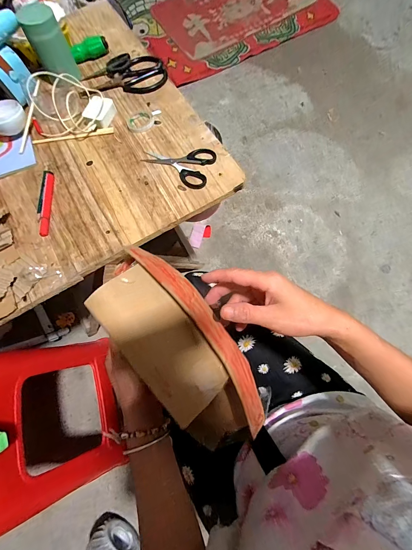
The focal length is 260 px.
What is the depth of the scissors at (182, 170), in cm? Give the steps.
Edge pixels: (142, 160), (216, 154)
Physical size across the line of sight: about 13.1 cm
Size in pixels = sqrt((216 - 142)^2 + (160 - 154)^2) = 74 px
Depth = focal length * physical size / size in pixels = 260 * 13.1 / 74 = 46.0 cm
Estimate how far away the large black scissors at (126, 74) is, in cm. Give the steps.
Edge pixels: (83, 78), (165, 84)
Physical size across the line of sight: about 16.8 cm
Size in pixels = sqrt((165 - 83)^2 + (84 - 78)^2) = 82 px
Depth = focal length * physical size / size in pixels = 260 * 16.8 / 82 = 53.3 cm
